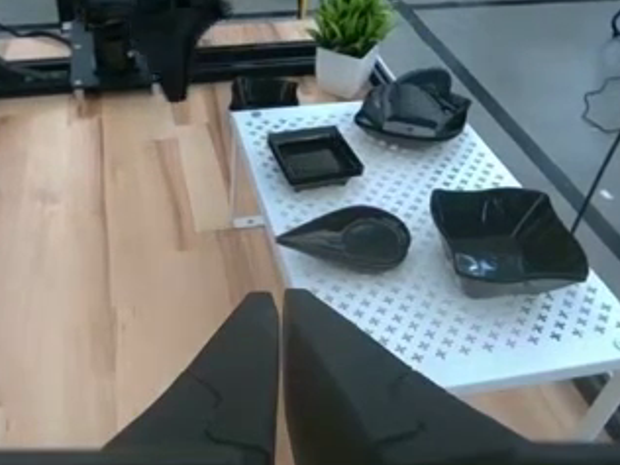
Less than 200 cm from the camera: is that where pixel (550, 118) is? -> No.
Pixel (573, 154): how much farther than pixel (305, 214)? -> 195.0 cm.
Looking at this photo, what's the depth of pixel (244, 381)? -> 7.1 cm.
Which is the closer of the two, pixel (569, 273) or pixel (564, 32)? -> Pixel (569, 273).
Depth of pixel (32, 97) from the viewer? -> 82.0 cm.
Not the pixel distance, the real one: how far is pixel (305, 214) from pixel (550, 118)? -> 235.4 cm.
